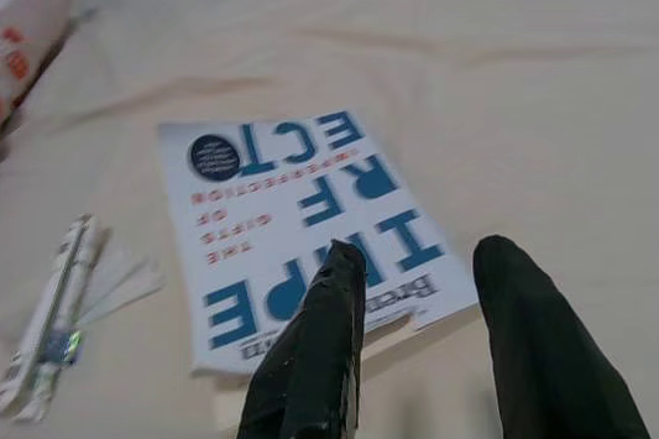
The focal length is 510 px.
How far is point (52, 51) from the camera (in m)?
0.727
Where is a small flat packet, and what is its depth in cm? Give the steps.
Pixel: (51, 317)
Edge pixels: (16, 422), (99, 229)
Span in pixels = sqrt((99 - 16)^2 + (422 - 229)^2) = 210 px
Actual span ≈ 14.6 cm
Depth = focal length * actual span / span in pixels = 510 * 14.6 / 210 = 35.5 cm
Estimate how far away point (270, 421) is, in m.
0.064
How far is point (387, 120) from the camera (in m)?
0.384
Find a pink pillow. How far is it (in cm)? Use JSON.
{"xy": [9, 34], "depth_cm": 62.2}
